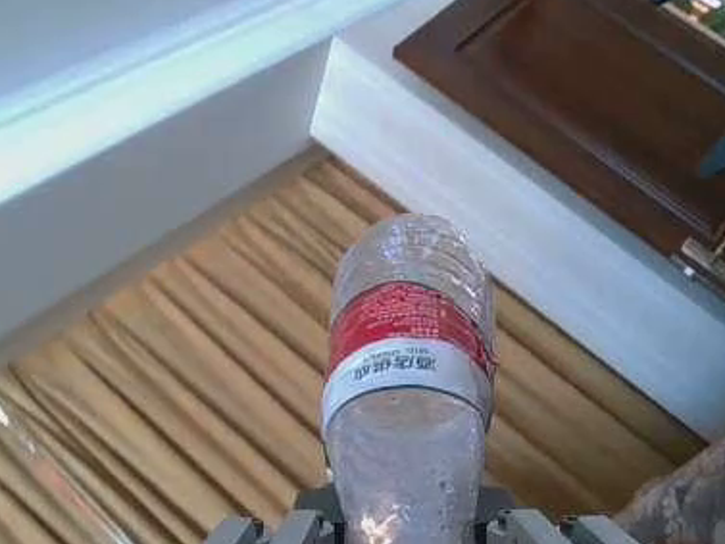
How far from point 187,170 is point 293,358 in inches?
30.13

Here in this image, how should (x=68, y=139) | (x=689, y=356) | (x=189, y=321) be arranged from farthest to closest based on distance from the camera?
(x=189, y=321), (x=689, y=356), (x=68, y=139)

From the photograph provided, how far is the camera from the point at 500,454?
258.6cm

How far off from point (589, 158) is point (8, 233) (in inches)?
62.07

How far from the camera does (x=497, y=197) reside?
2.411m

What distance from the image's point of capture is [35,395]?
237.4 centimetres

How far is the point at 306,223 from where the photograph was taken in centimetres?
312.0

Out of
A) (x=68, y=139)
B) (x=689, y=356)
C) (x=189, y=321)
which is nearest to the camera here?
(x=68, y=139)

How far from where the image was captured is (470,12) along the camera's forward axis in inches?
96.32

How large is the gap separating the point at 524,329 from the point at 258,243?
3.604 ft

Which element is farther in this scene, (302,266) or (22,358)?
(302,266)

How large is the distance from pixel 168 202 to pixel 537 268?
1197 millimetres

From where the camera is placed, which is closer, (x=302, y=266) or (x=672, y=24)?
(x=672, y=24)

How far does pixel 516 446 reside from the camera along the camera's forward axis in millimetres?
2669

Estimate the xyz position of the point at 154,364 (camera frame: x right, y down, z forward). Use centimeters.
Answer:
(-70.6, 31.6, 255.7)

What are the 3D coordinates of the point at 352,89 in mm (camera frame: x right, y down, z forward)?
(-33, -602, 2568)

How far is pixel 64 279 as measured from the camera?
223.1 centimetres

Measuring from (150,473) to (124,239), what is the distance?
0.731 metres

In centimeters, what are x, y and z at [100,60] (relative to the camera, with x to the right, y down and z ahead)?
(-70.7, -56.8, 209.0)

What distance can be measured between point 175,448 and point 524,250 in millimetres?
1284

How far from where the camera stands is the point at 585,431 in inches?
109.85

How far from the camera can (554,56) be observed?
7.860 ft

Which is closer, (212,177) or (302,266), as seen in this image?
(212,177)
